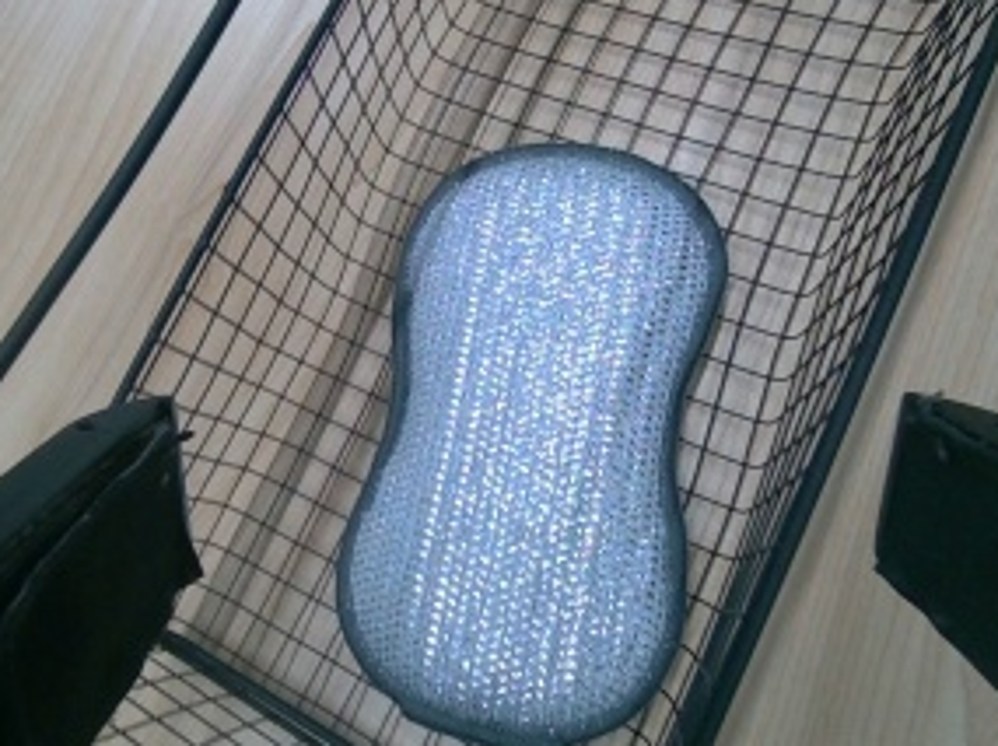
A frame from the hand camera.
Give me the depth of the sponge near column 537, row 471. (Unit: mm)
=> Somewhere near 205 mm.
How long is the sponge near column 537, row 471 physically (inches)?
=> 6.6 in, roughly.
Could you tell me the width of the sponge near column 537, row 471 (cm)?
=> Probably around 7.9 cm.
